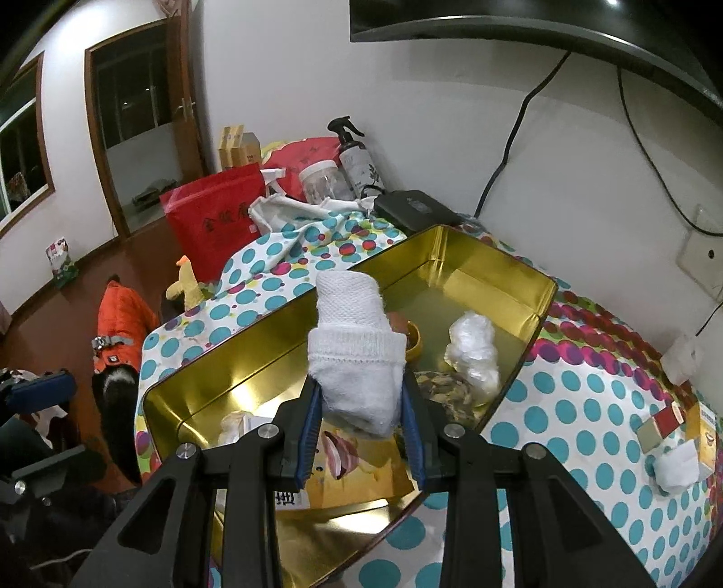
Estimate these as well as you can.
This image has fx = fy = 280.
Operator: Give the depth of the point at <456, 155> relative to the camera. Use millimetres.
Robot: 373 mm.
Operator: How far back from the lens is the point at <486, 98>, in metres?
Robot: Looks like 0.279 m.
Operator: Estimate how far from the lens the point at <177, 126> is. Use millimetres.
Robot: Depth: 1481 mm.
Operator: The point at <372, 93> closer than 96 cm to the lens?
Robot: Yes
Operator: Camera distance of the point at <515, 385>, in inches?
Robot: Close to 8.1 in.
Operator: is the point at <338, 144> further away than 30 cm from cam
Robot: Yes
